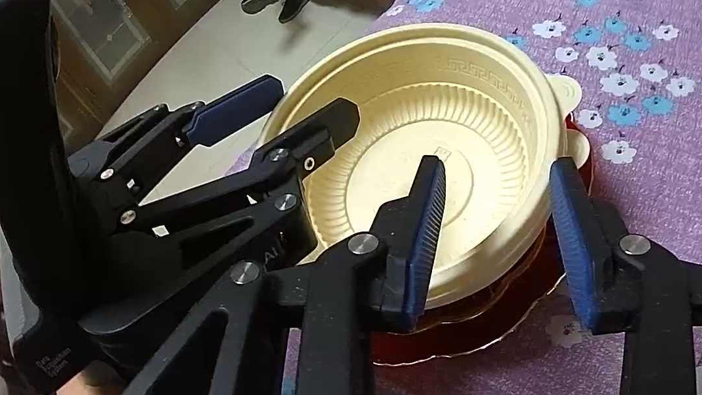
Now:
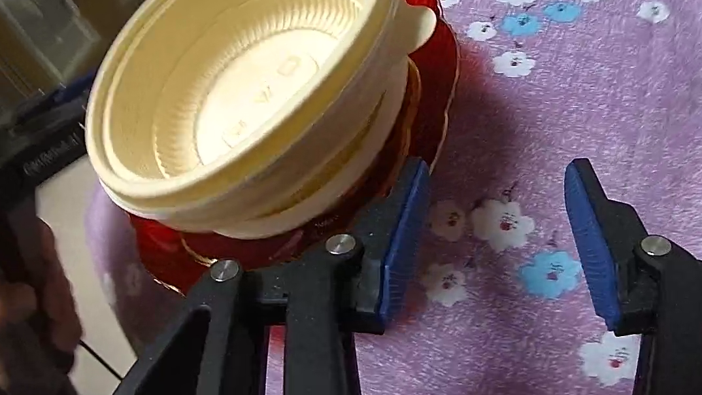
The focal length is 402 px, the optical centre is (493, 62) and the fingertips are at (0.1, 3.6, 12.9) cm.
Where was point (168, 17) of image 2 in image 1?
[314, 99]
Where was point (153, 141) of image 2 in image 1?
[309, 213]
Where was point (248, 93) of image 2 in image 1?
[399, 174]
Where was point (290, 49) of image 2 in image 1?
[436, 139]
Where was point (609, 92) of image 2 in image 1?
[694, 180]
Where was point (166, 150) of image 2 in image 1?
[320, 218]
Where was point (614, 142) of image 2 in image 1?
[696, 222]
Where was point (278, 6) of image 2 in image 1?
[419, 96]
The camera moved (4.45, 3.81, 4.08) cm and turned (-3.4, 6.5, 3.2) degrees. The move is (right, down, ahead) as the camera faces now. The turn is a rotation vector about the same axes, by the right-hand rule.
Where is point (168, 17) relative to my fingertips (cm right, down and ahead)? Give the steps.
In image 1: (314, 99)
Lens distortion: too large to triangulate
Depth by eye ≈ 15.3 cm
Right of the camera ≈ -16.5 cm
Down from the camera ≈ -2.3 cm
Offset = (right, down, depth) − fingertips = (-16.5, -2.3, 15.3) − (0.1, 3.6, 12.9) = (-16.6, -5.9, 2.4) cm
Is that point where the fingertips would close? no
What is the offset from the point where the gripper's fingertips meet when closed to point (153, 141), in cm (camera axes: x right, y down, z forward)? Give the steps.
In image 1: (309, 213)
Lens distortion: too large to triangulate
Depth by eye ≈ 12.7 cm
Right of the camera ≈ -15.0 cm
Down from the camera ≈ 3.5 cm
Offset = (right, down, depth) − fingertips = (-15.0, 3.5, 12.7) − (0.1, 3.6, 12.9) = (-15.1, -0.1, -0.2) cm
Is that point where the fingertips would close? no
